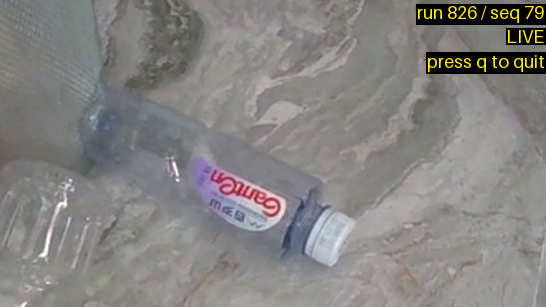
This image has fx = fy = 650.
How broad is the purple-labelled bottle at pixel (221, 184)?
4.9 cm
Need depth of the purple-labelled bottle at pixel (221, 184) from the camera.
38.3 cm
